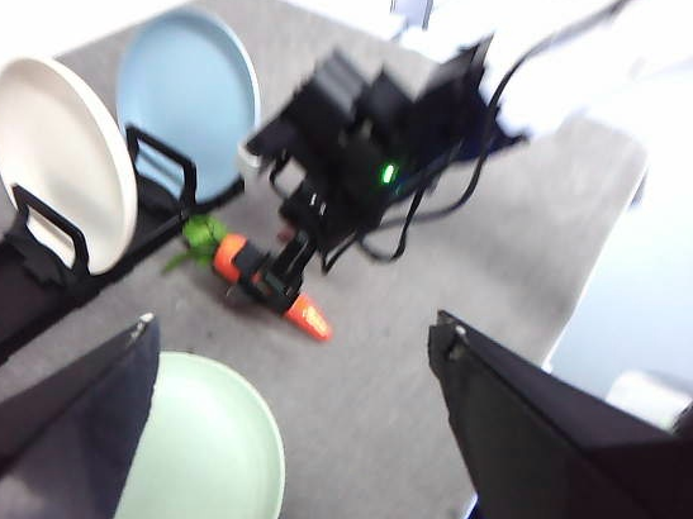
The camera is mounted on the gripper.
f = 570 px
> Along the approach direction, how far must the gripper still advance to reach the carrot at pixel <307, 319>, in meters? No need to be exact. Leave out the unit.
0.36
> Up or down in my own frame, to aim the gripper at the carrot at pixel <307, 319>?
down
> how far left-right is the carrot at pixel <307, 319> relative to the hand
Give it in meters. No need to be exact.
right by 0.01
